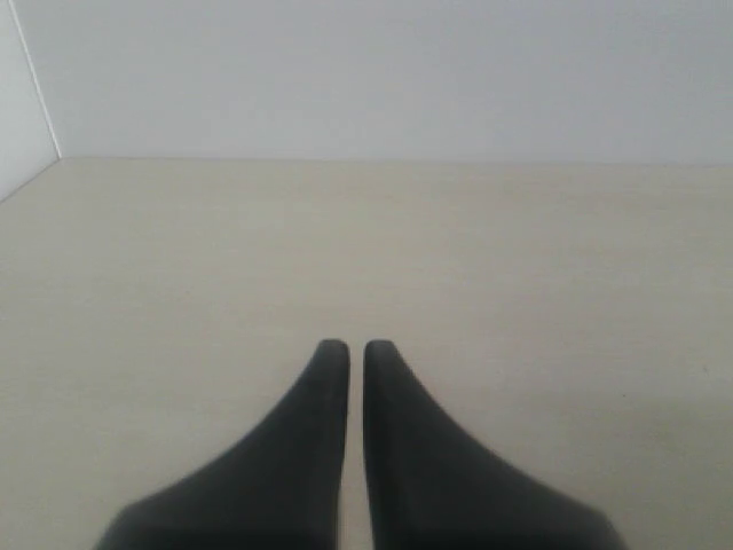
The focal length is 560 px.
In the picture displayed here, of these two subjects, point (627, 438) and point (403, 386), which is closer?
point (403, 386)

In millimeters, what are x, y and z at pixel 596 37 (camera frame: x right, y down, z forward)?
(244, -223, 599)

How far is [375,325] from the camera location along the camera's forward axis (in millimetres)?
432

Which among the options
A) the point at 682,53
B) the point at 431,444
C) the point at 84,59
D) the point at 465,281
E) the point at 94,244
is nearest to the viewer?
the point at 431,444

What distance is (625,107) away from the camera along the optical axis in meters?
0.64

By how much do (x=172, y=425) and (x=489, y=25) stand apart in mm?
496

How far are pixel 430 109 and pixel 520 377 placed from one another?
375 mm

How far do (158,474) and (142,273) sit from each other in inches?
8.83

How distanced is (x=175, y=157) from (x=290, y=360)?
42.6 cm

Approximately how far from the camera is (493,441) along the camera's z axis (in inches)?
13.27

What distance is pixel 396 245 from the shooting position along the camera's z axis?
53.0 cm

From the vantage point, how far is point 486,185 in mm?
636

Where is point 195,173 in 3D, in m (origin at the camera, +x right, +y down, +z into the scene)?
(-0.208, -0.093, 0.694)

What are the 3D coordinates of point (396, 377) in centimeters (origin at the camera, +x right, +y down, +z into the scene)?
(0.6, 2.2, 9.8)

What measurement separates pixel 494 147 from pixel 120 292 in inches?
17.40

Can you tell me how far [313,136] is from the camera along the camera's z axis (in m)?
0.69

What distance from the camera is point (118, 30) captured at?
644 mm

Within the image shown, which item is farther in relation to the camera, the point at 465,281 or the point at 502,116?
the point at 502,116

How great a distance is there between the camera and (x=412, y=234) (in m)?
0.55

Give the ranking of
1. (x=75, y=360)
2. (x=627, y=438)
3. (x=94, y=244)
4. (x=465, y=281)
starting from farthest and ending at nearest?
1. (x=94, y=244)
2. (x=465, y=281)
3. (x=75, y=360)
4. (x=627, y=438)

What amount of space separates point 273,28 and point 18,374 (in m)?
0.42

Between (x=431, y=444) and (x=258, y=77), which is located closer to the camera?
(x=431, y=444)

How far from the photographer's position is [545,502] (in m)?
0.06
